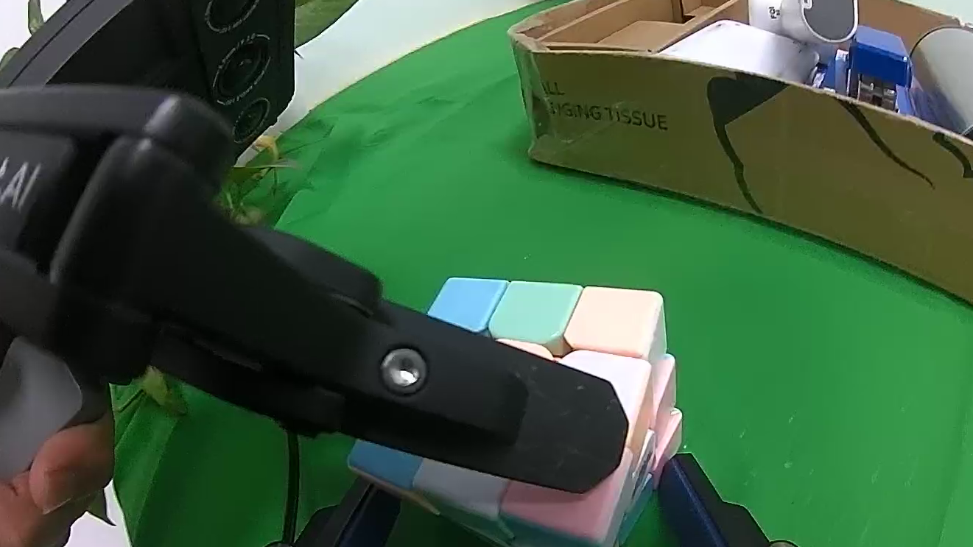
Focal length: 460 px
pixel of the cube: (588, 316)
